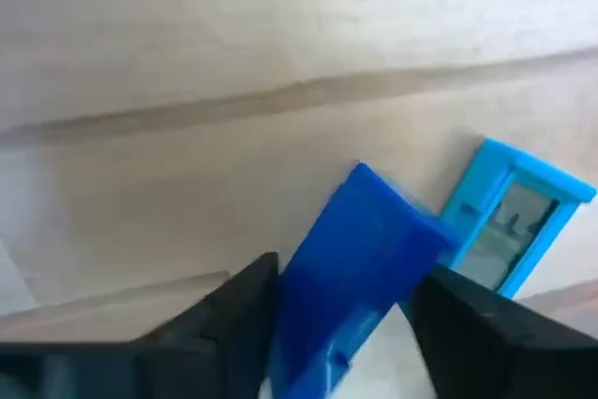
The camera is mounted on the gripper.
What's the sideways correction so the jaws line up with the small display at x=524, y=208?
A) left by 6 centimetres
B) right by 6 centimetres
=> B)
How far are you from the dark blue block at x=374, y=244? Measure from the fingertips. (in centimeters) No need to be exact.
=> 3 centimetres.
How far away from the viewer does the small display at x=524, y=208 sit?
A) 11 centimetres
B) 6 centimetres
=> A)
